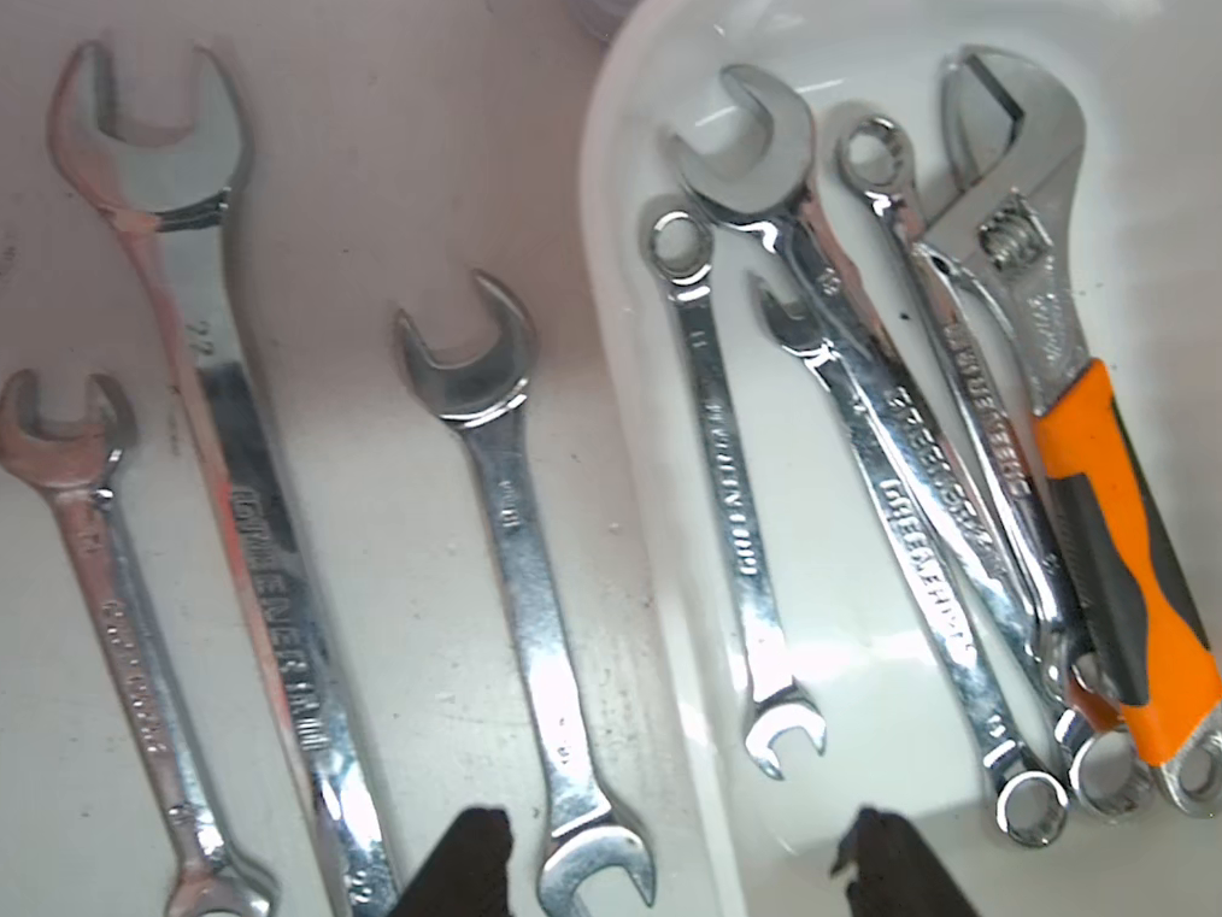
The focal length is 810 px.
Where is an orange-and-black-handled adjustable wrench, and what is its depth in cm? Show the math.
Pixel: (993, 241)
Opposite edges: (967, 48), (1142, 758)
Span in pixels = √((1142 - 967)² + (758 - 48)²) = 731 px
True span ≈ 19.1 cm
Depth = focal length · true span / span in pixels = 810 · 19.1 / 731 = 21.2 cm
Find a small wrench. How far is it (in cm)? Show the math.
Pixel: (680, 241)
Opposite edges: (677, 202), (784, 733)
Span in pixels = √((784 - 677)² + (733 - 202)²) = 542 px
True span ≈ 14.3 cm
Depth = focal length · true span / span in pixels = 810 · 14.3 / 542 = 21.4 cm
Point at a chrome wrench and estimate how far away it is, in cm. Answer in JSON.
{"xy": [158, 190], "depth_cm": 19.7}
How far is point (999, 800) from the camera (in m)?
0.237
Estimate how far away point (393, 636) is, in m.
0.217
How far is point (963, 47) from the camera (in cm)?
21.4
